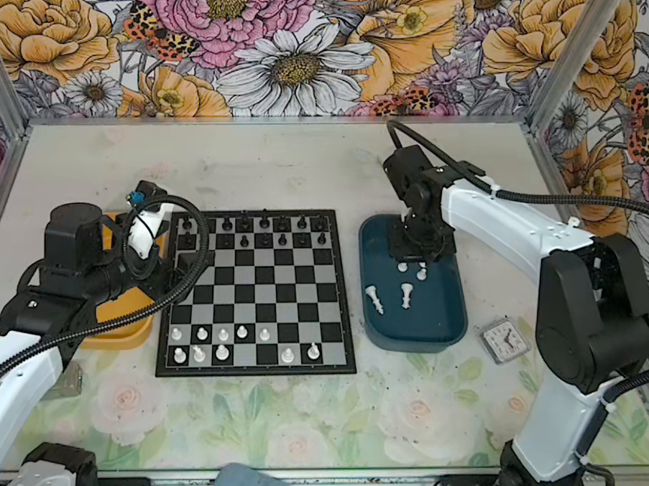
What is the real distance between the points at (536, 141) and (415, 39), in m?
0.414
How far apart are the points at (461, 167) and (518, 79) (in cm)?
61.0
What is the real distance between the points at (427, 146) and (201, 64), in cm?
60.0
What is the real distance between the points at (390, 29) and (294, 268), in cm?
51.7
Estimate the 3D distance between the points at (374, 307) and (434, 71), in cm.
54.3
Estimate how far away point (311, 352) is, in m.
0.866
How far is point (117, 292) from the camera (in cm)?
66.9
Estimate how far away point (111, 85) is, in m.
1.209
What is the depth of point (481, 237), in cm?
63.5
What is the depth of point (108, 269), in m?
0.660
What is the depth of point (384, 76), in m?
1.189
